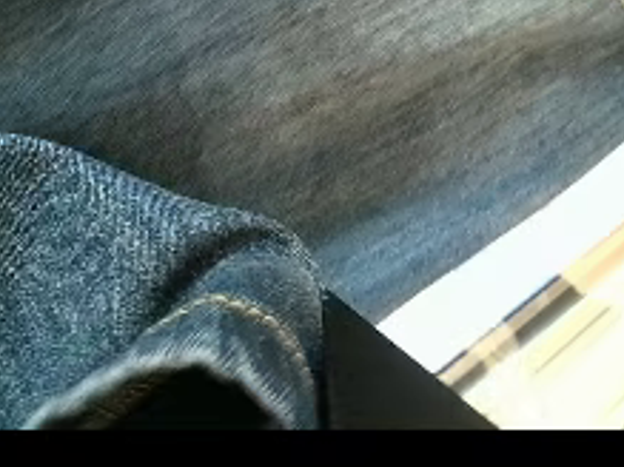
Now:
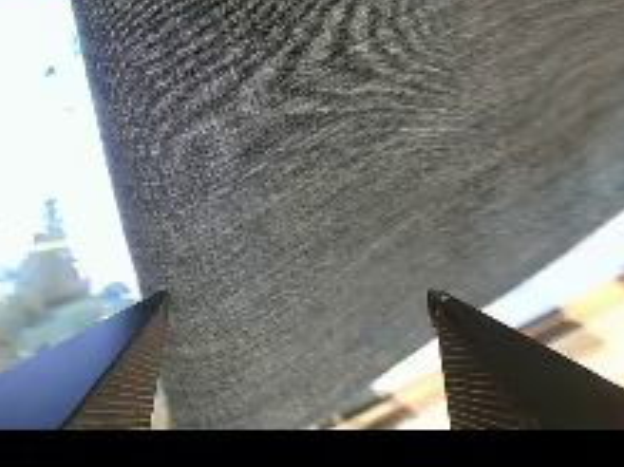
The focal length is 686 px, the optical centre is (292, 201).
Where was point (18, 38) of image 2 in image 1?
out of view
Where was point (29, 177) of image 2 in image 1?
out of view
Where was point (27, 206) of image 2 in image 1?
out of view
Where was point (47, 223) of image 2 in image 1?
out of view
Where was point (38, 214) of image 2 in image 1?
out of view
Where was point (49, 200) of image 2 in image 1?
out of view
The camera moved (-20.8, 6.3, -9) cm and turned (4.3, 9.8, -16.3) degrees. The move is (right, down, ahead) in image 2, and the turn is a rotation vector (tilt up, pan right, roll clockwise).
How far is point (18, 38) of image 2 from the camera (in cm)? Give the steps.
Same point in image 1: out of view, so can't triangulate
Estimated depth ~ 18.5 cm
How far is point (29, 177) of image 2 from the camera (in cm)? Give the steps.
Same point in image 1: out of view, so can't triangulate
Estimated depth ~ 20.4 cm
